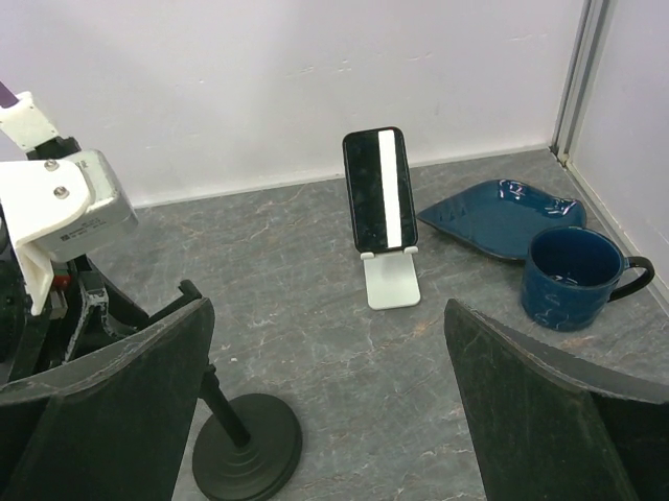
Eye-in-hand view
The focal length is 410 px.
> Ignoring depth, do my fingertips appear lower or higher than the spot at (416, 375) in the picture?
The fingertips are higher in the picture.
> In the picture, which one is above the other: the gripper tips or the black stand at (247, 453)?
In the picture, the gripper tips are above the black stand at (247, 453).
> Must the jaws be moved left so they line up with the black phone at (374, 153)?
no
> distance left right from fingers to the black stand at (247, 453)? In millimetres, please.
Maybe 83 mm left.
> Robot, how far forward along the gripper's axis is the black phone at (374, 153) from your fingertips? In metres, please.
The black phone at (374, 153): 0.326 m.
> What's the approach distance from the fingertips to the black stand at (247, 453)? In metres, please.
0.029 m in the pointing direction.
